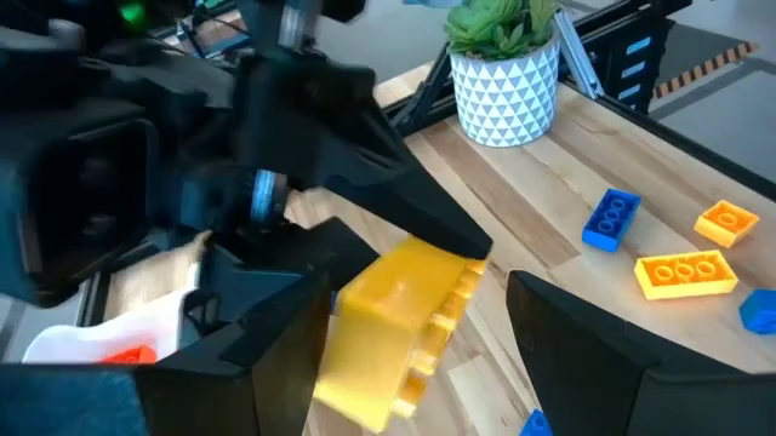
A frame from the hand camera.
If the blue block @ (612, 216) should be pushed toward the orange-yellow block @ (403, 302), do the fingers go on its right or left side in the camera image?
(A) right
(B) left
A

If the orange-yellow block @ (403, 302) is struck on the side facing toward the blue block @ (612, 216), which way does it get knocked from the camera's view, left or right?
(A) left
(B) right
A

